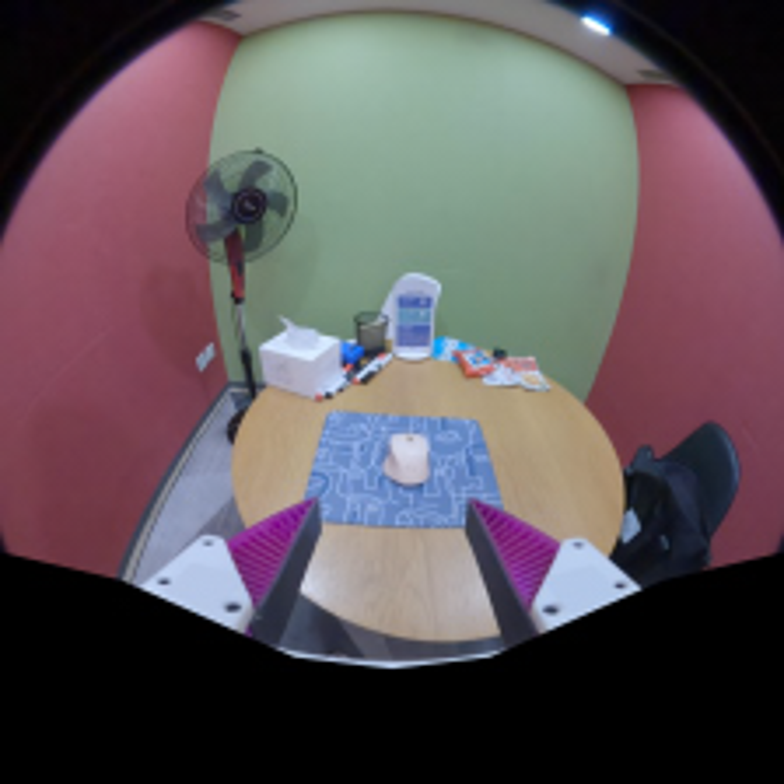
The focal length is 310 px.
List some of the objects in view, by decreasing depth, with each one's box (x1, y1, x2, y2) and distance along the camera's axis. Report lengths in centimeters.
- snack packet: [430, 336, 472, 364]; 87.4 cm
- black standing fan: [186, 150, 298, 399]; 79.7 cm
- snack packet: [455, 346, 497, 378]; 76.2 cm
- small blue object: [343, 343, 364, 364]; 72.7 cm
- white tissue box: [259, 332, 340, 399]; 60.7 cm
- white computer mouse: [382, 434, 430, 486]; 45.1 cm
- blue patterned mat: [304, 413, 500, 528]; 44.9 cm

